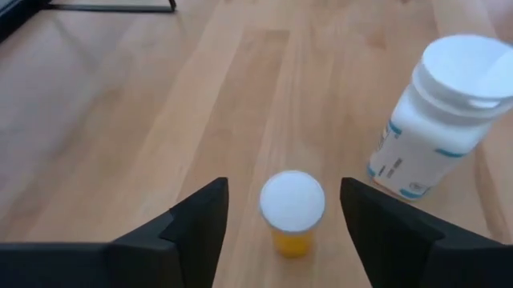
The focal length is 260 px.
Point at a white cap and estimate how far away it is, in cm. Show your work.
Location: (292, 202)
Opposite edges: (260, 201), (325, 201)
Size in the image = 325 - 260 = 65 px
Real size ~ 2.7 cm
Distance = focal length * real size / size in the image = 260 * 2.7 / 65 = 10.8 cm
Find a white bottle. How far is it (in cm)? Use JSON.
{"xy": [457, 97], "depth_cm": 10.3}
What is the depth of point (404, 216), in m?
0.07
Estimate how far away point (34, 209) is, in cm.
18.2
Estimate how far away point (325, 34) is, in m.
0.26
